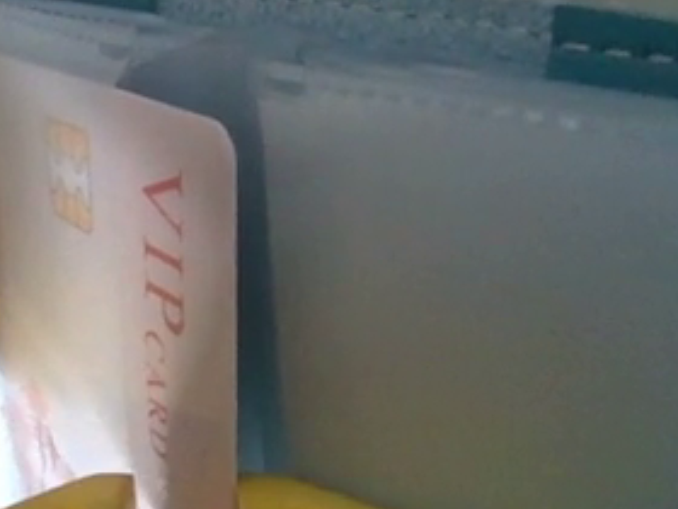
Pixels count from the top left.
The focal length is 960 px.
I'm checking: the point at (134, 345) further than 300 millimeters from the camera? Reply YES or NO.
NO
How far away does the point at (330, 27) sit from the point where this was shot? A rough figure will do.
88 millimeters
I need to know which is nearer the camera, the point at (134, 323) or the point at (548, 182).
the point at (548, 182)
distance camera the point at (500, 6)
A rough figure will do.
81 millimeters
